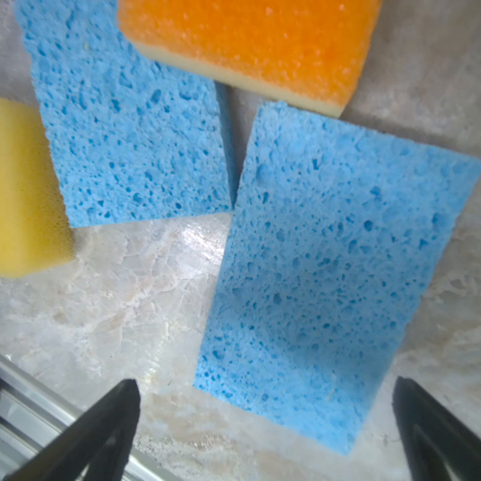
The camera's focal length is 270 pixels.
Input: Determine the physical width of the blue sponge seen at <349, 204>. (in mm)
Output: 74 millimetres
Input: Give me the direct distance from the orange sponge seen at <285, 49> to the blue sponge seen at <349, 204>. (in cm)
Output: 5 centimetres
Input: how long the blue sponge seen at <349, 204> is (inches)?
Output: 5 inches
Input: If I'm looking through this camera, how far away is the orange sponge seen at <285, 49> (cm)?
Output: 7 centimetres
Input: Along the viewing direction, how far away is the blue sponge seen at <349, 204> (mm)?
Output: 95 millimetres
